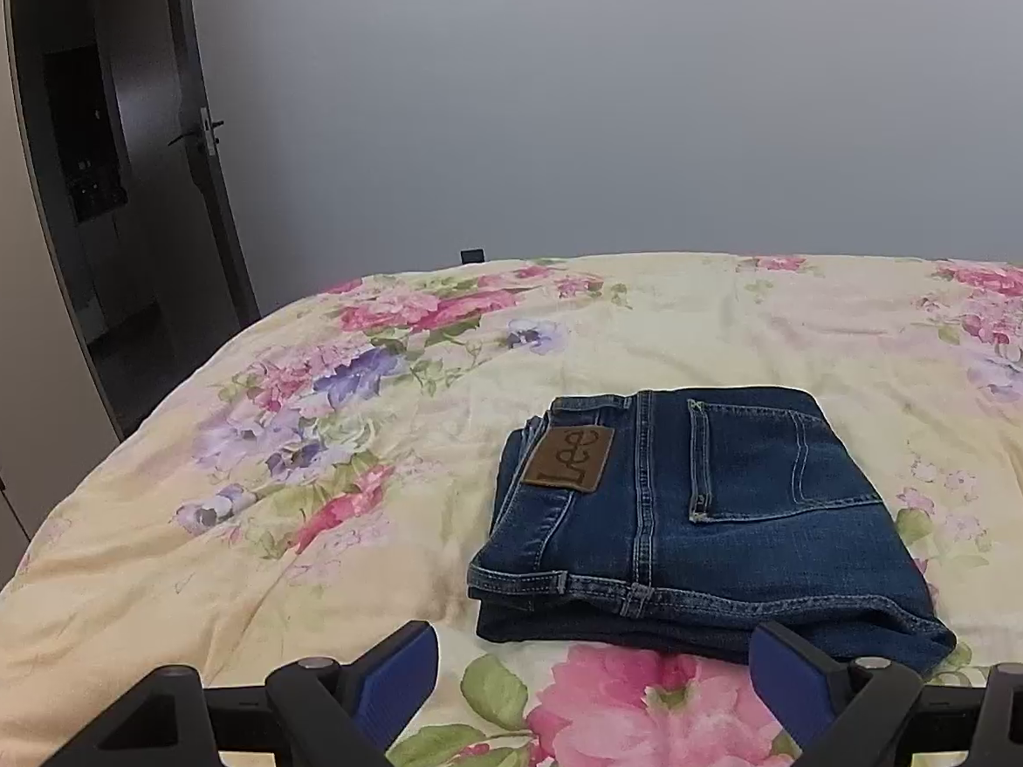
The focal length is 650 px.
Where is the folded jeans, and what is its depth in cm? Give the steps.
Pixel: (703, 523)
Edges: (492, 509), (899, 534)
Size in the image = √((899 - 492)² + (534 - 509)²) = 408 px
Physical size ≈ 27.3 cm
Distance from the camera = focal length · physical size / size in the image = 650 · 27.3 / 408 = 43.5 cm
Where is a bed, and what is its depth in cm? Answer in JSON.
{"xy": [764, 313], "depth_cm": 73.0}
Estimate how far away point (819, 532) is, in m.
0.377
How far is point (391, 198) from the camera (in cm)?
214.6
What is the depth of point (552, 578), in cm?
36.3
